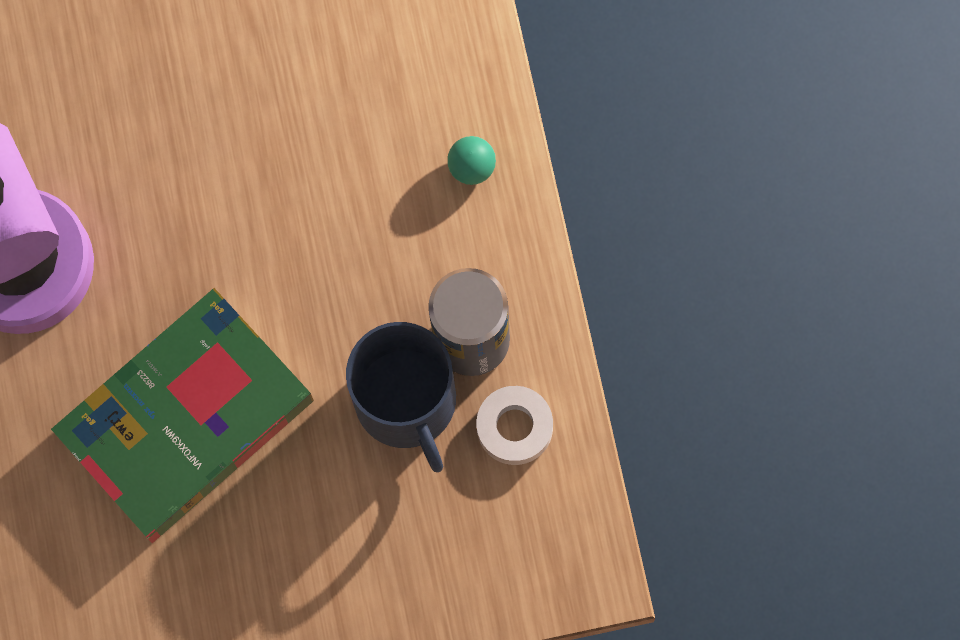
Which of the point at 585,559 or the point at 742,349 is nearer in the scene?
the point at 585,559

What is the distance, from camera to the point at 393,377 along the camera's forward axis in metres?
2.18

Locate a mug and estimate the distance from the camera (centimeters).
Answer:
(402, 387), 217.8 centimeters

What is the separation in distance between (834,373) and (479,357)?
3.083ft

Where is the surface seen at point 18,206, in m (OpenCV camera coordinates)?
(-0.369, -0.091, 2.003)

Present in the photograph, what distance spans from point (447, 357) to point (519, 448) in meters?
0.11

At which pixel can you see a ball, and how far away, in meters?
(471, 160), 2.188 meters

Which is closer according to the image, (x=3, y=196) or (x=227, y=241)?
(x=3, y=196)

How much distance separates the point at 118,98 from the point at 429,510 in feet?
1.54

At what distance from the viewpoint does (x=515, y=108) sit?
7.357 ft

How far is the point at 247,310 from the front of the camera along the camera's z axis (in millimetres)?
2203

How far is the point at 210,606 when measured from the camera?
2.14 m

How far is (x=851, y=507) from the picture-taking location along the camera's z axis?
291.7 cm

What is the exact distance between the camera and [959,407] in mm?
2943

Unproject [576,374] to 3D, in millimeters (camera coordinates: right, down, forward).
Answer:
(84, 47, 2181)

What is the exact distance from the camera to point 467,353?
6.881 feet

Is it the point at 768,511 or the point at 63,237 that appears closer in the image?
the point at 63,237

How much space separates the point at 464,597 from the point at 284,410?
0.727 ft

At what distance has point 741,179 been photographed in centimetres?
301.8
